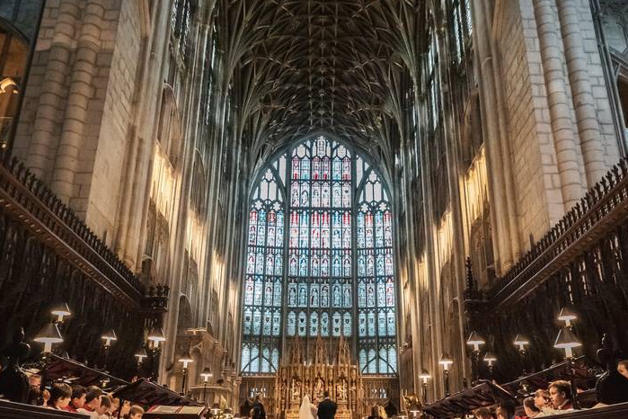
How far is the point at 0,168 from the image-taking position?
7566mm

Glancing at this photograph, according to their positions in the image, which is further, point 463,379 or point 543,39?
point 463,379

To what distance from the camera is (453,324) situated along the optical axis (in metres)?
20.3

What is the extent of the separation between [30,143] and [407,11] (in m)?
21.2

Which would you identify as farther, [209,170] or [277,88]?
[277,88]

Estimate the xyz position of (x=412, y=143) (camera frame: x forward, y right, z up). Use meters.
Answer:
(31.29, 5.32, 3.54)

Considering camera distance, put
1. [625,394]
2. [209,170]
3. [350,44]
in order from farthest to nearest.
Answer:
[350,44], [209,170], [625,394]

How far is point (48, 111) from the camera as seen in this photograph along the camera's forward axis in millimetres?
11768

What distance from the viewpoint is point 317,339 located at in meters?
31.6

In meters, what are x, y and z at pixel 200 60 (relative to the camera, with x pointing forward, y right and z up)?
(22.58, -4.33, 5.69)

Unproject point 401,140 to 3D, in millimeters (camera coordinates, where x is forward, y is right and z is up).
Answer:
(33637, 5043, 3961)

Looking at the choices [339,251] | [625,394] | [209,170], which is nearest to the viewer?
[625,394]

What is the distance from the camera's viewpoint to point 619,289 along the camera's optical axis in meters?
7.77

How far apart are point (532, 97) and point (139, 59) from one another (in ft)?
31.6

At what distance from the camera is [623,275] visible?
755 centimetres

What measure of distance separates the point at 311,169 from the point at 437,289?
20.7m

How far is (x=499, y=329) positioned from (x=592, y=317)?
459 centimetres

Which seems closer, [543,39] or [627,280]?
[627,280]

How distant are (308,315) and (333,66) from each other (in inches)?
635

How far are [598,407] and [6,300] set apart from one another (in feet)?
23.8

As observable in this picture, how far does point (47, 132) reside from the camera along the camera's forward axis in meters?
11.7

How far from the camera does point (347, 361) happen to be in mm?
31217

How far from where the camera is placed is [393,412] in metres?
17.1
